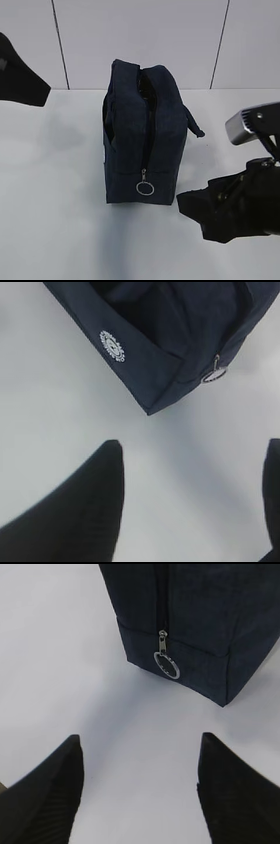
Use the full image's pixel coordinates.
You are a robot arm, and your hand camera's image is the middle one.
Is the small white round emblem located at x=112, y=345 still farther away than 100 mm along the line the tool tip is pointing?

Yes.

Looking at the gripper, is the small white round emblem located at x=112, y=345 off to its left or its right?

Pretty sure it's left.

